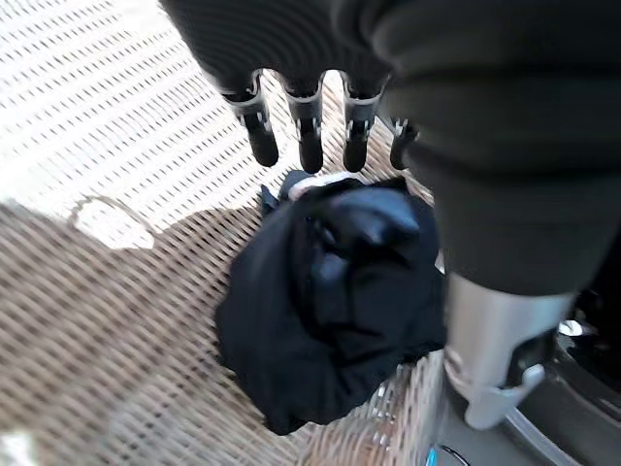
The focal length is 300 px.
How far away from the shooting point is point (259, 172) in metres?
0.25

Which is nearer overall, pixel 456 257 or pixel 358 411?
pixel 456 257

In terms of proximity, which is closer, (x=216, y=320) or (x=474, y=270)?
(x=474, y=270)

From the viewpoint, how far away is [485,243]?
2.48 inches

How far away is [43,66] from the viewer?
0.629 ft

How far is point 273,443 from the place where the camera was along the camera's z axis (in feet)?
0.64

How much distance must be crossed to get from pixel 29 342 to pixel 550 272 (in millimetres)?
216

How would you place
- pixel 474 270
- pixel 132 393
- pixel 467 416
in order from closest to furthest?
pixel 474 270, pixel 467 416, pixel 132 393

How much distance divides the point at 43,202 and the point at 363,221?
0.591 feet

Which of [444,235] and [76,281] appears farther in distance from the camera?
[76,281]

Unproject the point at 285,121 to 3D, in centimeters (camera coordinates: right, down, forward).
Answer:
(-2.8, -11.3, 27.1)

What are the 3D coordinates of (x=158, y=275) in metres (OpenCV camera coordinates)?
(-0.099, 0.016, 0.192)

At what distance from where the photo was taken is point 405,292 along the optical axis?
6.93 inches

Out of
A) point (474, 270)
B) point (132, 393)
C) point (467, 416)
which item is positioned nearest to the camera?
point (474, 270)

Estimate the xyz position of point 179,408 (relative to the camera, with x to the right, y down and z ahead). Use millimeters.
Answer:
(-79, 91, 177)

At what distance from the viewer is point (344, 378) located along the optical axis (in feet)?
0.56

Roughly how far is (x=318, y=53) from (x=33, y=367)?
193mm

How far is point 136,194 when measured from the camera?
0.20 m

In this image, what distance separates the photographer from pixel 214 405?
18.6 cm

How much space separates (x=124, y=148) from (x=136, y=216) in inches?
1.89

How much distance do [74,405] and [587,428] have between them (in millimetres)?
459

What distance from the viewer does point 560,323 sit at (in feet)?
0.23

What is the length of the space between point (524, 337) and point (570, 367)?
36.5cm
